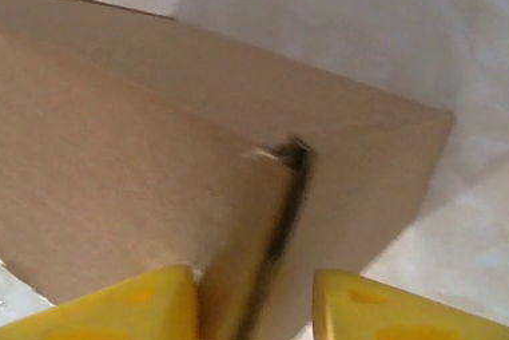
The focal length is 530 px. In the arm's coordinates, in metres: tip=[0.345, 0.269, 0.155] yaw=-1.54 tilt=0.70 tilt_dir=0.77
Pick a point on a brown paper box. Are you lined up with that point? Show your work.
Brown paper box: at (92, 138)
Going straight down, the gripper lands at: (254, 295)
Gap right in the picture ≈ -0.032 m
Gap up in the picture ≈ 0.028 m
Picture right, in the arm's axes = (cos(yaw), sin(yaw)) = (cos(-1.54), sin(-1.54)) = (0.031, -1.000)
Picture up, in the arm's axes = (-sin(yaw), cos(yaw)) = (1.000, 0.031)
Move = gap right × picture right + gap up × picture up = -0.032 × (0.031, -1.000) + 0.028 × (1.000, 0.031) = (0.027, 0.033) m
Goal = tip + move = (0.345, 0.269) + (0.027, 0.033) = (0.372, 0.302) m
Length of the move = √(0.027² + 0.033²) = 0.043 m
Lined up (within 0.02 m)? 0.043 ≥ 0.02, so no
